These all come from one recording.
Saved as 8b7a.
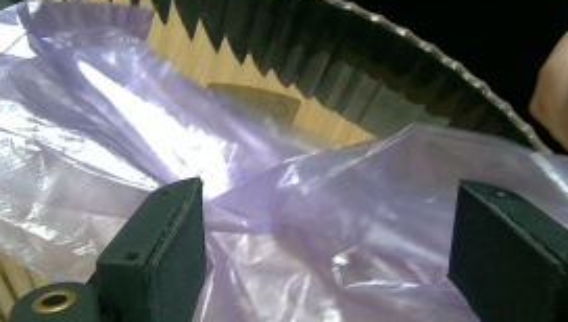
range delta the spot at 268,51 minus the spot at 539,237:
14.1 cm.
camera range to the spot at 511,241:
7.6 cm.
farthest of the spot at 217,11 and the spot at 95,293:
The spot at 217,11.
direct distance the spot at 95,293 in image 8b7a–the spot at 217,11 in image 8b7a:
15.2 cm.
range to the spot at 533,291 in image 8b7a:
6.9 cm.
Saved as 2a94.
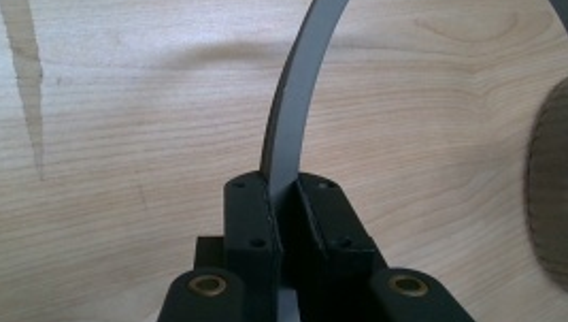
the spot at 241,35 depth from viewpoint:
20.9 cm.
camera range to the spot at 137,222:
17.9 cm.
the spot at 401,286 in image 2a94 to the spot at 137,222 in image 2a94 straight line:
13.0 cm.
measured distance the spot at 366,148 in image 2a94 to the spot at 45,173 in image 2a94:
15.8 cm.
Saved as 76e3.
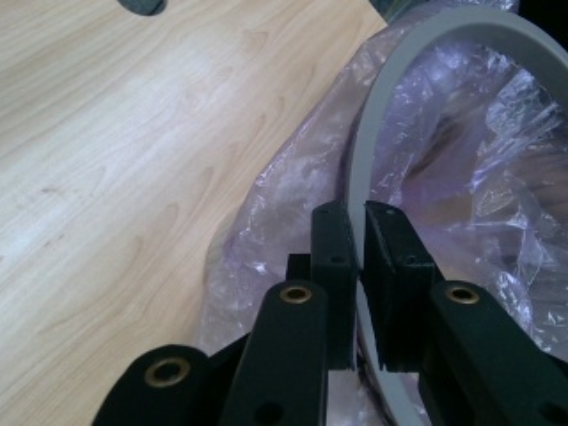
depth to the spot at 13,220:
30.9 cm.
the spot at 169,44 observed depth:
38.3 cm.
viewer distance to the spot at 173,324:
34.0 cm.
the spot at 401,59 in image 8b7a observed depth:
20.5 cm.
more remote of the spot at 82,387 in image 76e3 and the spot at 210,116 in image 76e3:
The spot at 210,116 in image 76e3.
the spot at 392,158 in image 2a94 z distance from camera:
25.9 cm.
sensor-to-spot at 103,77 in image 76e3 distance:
35.3 cm.
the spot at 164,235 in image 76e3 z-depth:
35.0 cm.
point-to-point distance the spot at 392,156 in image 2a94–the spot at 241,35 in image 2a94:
10.7 cm.
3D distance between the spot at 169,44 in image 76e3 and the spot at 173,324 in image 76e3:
26.2 cm.
